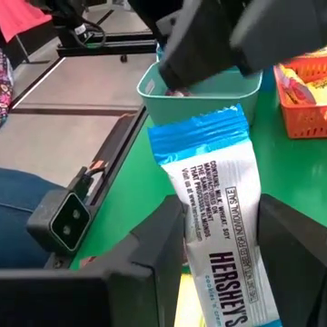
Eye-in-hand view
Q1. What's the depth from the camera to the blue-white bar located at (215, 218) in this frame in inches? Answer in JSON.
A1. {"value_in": 3.9}

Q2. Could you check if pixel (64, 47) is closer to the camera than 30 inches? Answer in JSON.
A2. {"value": true}

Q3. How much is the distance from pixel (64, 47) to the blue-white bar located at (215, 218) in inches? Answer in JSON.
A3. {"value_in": 25.5}

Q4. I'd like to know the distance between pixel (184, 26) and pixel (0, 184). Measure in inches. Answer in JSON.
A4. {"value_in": 21.8}

